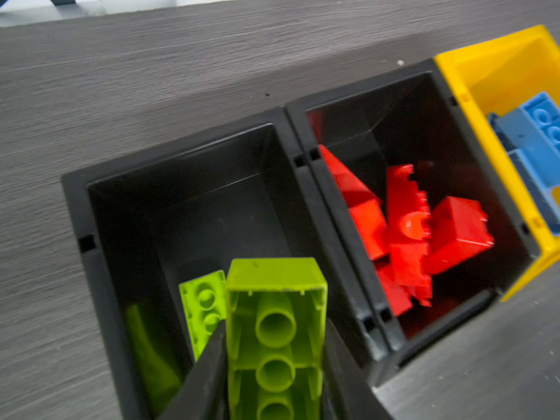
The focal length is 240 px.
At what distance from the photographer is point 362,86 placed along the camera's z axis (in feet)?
0.487

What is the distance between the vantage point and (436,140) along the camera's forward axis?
17.6 centimetres

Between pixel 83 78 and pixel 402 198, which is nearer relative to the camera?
pixel 402 198

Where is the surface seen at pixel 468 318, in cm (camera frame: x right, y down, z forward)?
(13.0, 7.0, 17.1)

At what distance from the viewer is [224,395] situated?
81mm

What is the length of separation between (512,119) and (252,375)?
242mm

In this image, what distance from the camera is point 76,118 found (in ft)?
0.624

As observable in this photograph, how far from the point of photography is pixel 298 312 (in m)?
0.078

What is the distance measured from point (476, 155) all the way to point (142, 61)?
281 millimetres

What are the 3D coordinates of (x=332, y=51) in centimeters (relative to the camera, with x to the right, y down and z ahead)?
(5.7, -16.3, 25.6)

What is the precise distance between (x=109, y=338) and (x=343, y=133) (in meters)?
0.201

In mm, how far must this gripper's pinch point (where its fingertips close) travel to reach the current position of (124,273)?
84

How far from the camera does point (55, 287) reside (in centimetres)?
16.4

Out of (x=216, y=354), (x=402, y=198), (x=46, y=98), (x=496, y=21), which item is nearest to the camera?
(x=216, y=354)

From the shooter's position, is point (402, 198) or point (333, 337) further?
point (402, 198)

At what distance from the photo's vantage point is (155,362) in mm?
123

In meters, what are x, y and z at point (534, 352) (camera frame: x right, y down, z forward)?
(0.231, 0.122, 0.227)

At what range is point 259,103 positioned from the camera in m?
0.225

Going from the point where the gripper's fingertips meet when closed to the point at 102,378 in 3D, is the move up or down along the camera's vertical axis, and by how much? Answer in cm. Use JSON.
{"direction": "down", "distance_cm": 6.1}

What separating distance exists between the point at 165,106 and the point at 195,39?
7.8 cm

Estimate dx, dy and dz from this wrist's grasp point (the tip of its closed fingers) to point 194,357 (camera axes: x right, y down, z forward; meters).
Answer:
(-0.057, 0.049, 0.069)

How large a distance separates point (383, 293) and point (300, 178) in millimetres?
70

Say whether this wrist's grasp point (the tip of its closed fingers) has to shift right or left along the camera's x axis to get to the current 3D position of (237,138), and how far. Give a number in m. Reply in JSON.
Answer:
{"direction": "left", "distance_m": 0.020}

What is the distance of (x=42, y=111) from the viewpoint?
186 millimetres

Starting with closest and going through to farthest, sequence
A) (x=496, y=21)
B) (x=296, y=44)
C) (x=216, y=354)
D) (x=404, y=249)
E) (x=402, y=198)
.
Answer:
(x=216, y=354), (x=404, y=249), (x=402, y=198), (x=296, y=44), (x=496, y=21)

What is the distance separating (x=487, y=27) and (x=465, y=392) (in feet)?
1.327
